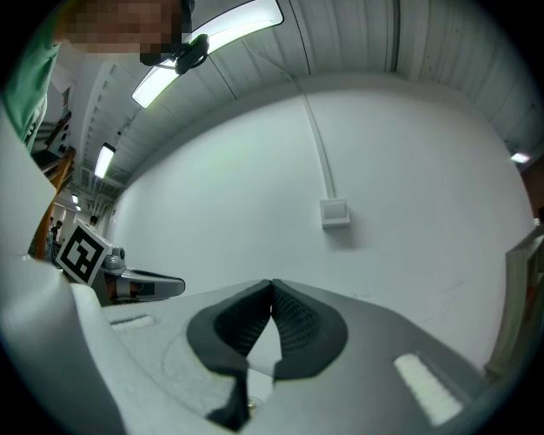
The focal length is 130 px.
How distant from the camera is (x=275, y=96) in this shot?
0.764m

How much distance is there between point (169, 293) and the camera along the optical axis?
0.497 ft

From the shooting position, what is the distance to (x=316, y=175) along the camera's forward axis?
479 millimetres

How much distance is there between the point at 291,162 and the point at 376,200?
36.4 centimetres

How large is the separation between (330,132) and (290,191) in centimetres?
35.8

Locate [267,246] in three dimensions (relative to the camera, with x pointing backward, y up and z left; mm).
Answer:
(-465, -105, 17)

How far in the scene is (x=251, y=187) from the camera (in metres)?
0.565

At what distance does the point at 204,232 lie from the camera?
1.914 feet

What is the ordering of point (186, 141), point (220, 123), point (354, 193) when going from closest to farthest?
point (354, 193), point (220, 123), point (186, 141)

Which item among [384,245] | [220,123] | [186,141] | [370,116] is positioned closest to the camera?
[384,245]

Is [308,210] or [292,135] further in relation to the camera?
[292,135]

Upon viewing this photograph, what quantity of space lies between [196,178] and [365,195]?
2.889ft

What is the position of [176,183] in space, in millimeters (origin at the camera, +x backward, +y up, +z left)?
(-822, 251, 699)

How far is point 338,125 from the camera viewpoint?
51.5 cm

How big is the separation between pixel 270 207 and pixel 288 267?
0.754 ft

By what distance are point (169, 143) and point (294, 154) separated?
5.296 feet

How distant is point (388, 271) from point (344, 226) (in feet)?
0.671

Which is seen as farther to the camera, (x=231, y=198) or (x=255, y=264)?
(x=231, y=198)

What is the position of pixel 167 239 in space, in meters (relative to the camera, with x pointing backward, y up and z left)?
(-0.682, -0.140, 0.649)

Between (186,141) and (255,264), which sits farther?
(186,141)

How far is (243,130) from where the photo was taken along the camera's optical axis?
2.394ft

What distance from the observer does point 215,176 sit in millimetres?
674

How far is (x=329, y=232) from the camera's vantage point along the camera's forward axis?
1.336ft
